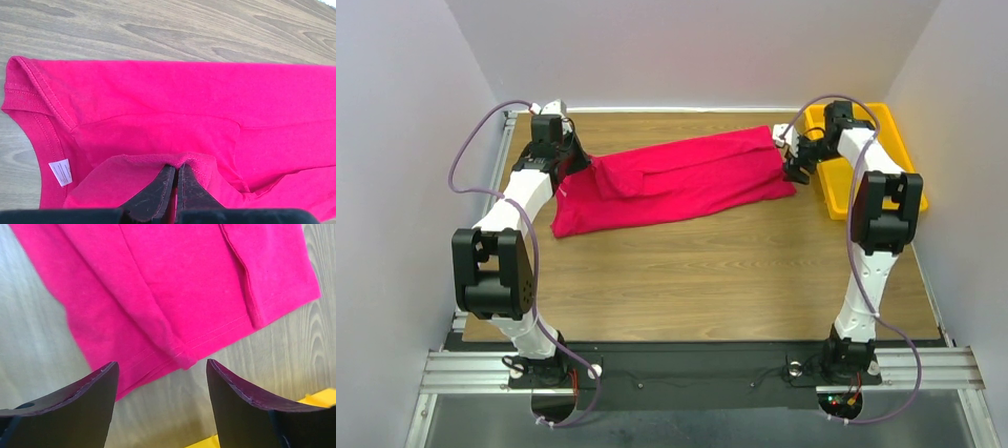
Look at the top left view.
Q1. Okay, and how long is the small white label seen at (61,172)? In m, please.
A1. 0.027 meters

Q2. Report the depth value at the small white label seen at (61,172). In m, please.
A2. 0.231 meters

